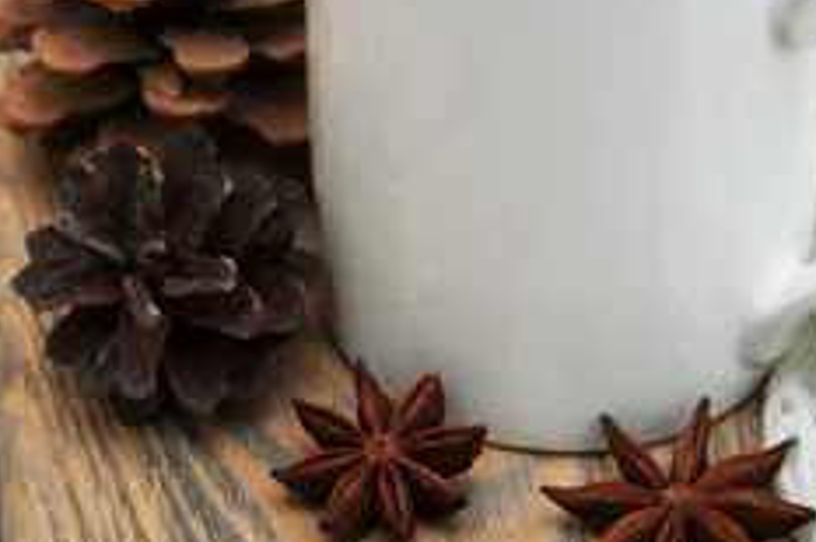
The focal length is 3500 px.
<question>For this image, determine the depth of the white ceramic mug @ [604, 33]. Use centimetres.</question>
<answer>~49.0 cm</answer>
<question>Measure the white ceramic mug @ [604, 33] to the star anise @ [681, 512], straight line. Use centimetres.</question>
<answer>~7.5 cm</answer>
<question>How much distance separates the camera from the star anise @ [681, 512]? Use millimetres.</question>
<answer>~513 mm</answer>
